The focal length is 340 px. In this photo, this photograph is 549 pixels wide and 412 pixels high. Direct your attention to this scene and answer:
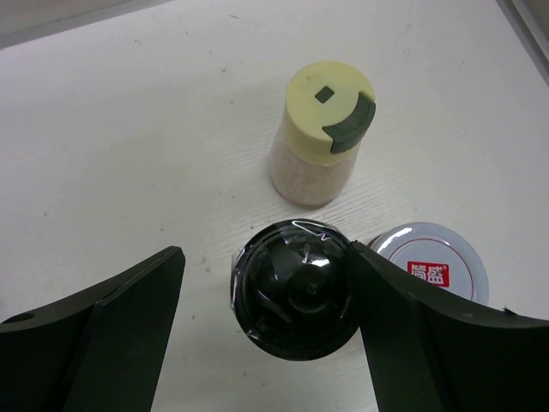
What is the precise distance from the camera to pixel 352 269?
0.140 m

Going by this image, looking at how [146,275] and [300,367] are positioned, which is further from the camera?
[300,367]

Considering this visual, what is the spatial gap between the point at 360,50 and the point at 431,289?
27.1cm

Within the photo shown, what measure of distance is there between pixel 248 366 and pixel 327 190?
0.450 feet

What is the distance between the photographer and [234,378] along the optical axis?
23.9cm

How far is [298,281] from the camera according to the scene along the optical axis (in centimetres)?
14.1

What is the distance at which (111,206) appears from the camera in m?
0.265

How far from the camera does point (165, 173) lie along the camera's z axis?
27.2 centimetres

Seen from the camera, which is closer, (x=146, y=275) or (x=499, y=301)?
(x=146, y=275)

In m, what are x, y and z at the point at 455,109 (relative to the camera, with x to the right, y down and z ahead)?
(0.157, -0.087, 0.291)

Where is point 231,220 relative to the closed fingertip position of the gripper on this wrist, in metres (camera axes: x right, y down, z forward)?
(-0.030, -0.011, 0.116)

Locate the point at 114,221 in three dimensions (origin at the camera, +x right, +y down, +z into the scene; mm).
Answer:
(-126, 10, 263)

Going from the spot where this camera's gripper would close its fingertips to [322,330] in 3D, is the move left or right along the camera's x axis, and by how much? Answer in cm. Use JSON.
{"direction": "right", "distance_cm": 2.5}

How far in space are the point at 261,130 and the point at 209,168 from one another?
0.177ft

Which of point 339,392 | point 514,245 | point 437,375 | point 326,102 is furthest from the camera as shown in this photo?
point 514,245

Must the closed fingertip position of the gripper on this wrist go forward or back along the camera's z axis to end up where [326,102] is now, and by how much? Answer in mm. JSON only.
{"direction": "forward", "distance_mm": 22}

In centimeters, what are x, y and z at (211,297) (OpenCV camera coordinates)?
(-4.8, 6.6, 25.1)

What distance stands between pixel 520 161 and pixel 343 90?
7.99 inches

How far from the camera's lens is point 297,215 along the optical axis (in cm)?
26.7

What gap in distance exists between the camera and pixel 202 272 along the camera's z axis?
25.5 centimetres

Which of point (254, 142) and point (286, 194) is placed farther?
point (254, 142)

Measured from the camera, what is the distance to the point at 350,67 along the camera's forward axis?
0.176 m

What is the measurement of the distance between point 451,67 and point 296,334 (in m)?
0.283

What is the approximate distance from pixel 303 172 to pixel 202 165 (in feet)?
0.329

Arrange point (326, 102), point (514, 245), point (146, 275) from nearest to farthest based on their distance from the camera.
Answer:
point (146, 275)
point (326, 102)
point (514, 245)

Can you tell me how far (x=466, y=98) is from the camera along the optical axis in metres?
0.294

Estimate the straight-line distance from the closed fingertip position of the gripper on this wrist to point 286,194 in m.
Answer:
0.114
